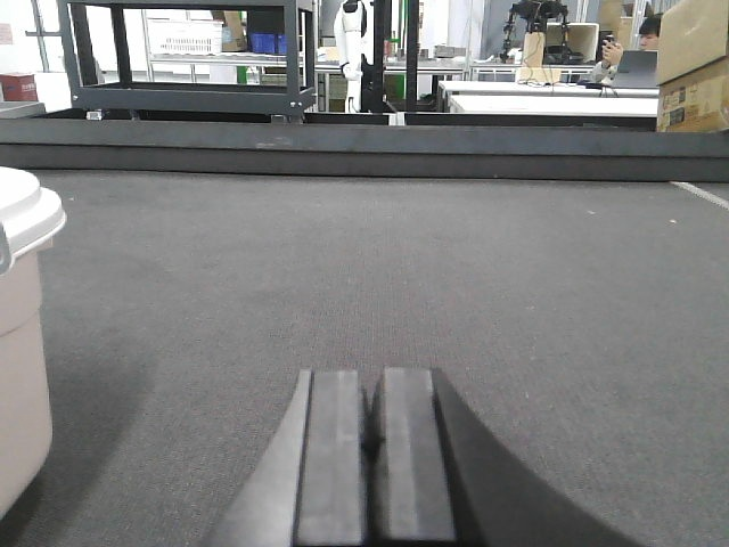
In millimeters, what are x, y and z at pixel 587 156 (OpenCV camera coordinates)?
(390, -173, 990)

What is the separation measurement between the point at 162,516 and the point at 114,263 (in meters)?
0.388

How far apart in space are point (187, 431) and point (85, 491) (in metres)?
0.061

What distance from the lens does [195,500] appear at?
286 millimetres

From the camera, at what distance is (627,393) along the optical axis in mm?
374

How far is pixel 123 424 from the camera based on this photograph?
0.345 m

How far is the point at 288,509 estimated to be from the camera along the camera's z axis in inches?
2.97

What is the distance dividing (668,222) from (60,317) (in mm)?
700

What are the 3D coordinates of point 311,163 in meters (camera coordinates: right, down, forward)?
(-0.094, -0.166, 1.017)

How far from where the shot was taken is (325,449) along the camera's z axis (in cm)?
8.8

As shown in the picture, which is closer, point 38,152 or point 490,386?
point 490,386

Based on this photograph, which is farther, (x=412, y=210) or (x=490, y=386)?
(x=412, y=210)

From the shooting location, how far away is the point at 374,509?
79mm

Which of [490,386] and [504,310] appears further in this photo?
[504,310]

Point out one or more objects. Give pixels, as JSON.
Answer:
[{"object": "seated person", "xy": [650, 29]}]

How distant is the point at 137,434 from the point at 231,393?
0.203 ft

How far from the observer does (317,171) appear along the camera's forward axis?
3.360ft

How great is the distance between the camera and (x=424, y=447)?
8.8cm
